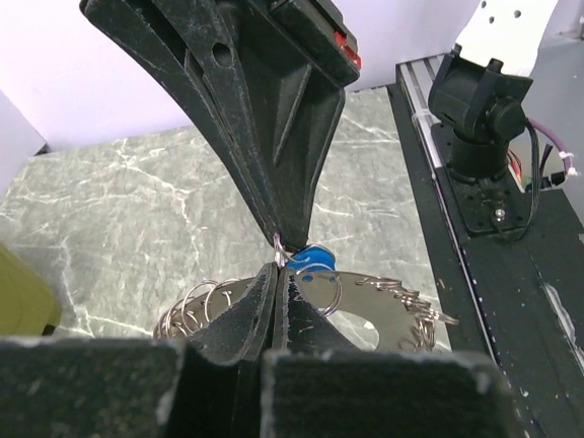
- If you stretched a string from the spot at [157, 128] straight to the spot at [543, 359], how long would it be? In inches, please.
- That's roughly 28.8 in.
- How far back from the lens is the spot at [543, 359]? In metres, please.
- Approximately 0.334 m.
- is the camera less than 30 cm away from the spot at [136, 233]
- No
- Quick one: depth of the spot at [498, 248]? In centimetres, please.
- Around 41.2 cm.
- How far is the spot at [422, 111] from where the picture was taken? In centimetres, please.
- Looks like 59.5 cm.
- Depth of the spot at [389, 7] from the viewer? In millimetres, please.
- About 625 mm.
